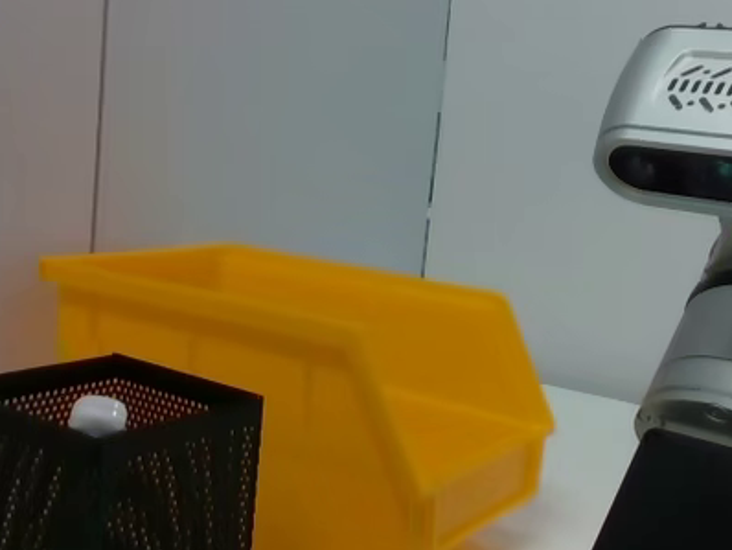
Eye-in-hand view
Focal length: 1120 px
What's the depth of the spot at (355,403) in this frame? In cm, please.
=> 45.6cm.
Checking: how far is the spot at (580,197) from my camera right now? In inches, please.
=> 35.9in.
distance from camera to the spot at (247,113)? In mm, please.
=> 722mm.
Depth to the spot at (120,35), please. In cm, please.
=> 61.5cm.
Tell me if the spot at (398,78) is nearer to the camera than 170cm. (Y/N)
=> Y.
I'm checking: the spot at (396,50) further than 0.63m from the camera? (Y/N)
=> Y.
